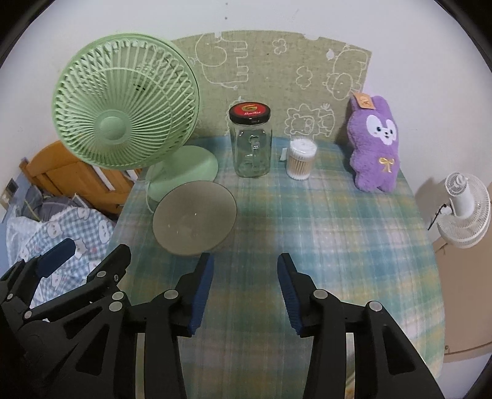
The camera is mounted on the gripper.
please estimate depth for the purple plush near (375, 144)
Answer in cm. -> Estimated at 30.1cm.
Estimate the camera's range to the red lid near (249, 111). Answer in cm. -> Approximately 28.7cm.
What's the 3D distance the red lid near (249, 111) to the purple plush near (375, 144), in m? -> approx 0.258m
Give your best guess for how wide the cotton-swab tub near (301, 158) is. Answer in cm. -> 5.0cm
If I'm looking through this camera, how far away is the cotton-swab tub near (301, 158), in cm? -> It's 33.2cm away.
